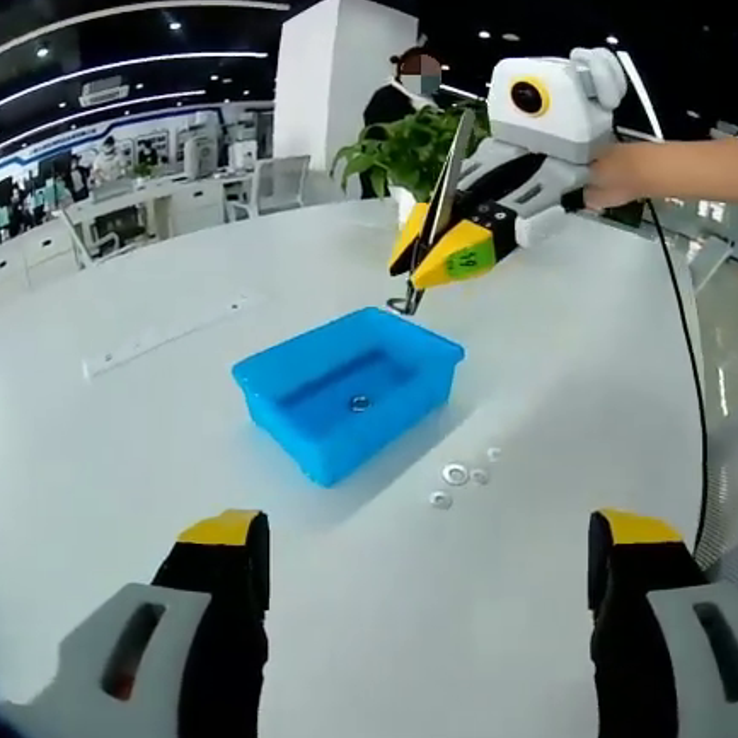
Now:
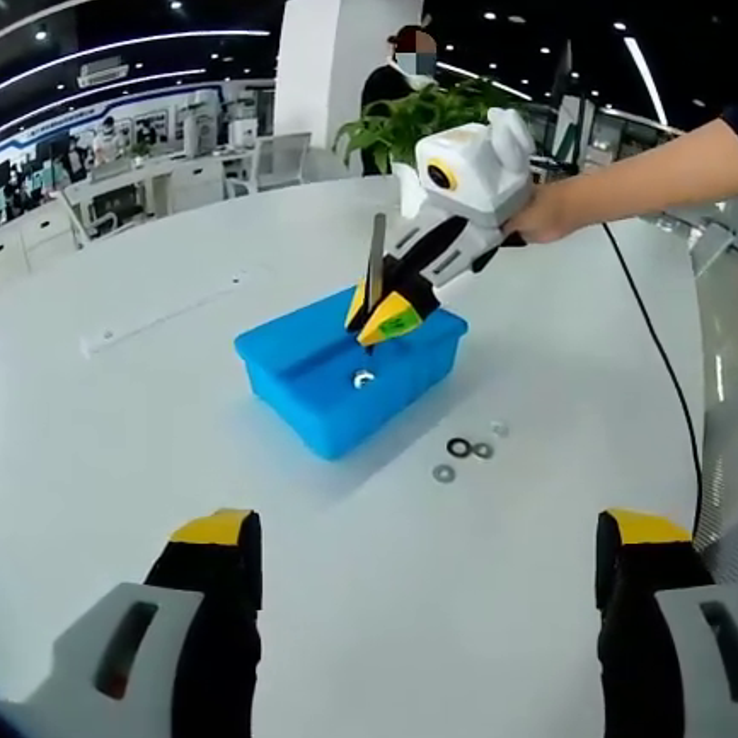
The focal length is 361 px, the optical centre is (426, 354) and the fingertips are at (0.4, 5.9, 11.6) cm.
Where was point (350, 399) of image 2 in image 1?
[347, 425]
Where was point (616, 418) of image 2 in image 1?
[618, 437]
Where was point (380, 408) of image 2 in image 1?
[377, 434]
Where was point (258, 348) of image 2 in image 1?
[255, 375]
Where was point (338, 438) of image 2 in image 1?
[335, 465]
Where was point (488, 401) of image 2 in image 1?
[486, 425]
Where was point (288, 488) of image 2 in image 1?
[287, 511]
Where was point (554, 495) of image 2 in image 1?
[553, 516]
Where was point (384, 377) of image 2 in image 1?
[381, 403]
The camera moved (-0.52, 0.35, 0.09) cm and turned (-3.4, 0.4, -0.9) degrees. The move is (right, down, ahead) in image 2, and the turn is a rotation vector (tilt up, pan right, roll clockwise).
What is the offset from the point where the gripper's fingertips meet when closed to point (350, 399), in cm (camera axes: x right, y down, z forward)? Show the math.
Same point in image 1: (347, 425)
Lens distortion: small
With the camera's turn undone = (347, 425) rotated by (3.4, -0.4, 0.9) degrees = (344, 402)
Disparity in x = 344 − 350 = -6 px, too small to triangulate
Depth by eye ≈ 22.4 cm
Right of the camera = (x − centre x) × depth / focal length = (350 − 426) × 22.4 / 361 = -4.7 cm
Down from the camera = (y − centre y) × depth / focal length = (399 − 354) × 22.4 / 361 = 2.8 cm
Offset = (right, down, depth) − fingertips = (-4.7, 2.8, 22.4) − (0.4, 5.9, 11.6) = (-5.1, -3.1, 10.8) cm
Would closing now pinch that exact spot? no
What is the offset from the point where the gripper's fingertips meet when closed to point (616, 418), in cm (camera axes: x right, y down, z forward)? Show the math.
Same point in image 1: (618, 437)
Lens distortion: too large to triangulate
Depth by eye ≈ 30.7 cm
Right of the camera ≈ 18.2 cm
Down from the camera ≈ 6.1 cm
Offset = (right, down, depth) − fingertips = (18.2, 6.1, 30.7) − (0.4, 5.9, 11.6) = (17.8, 0.2, 19.1) cm
Would closing now pinch that exact spot? no
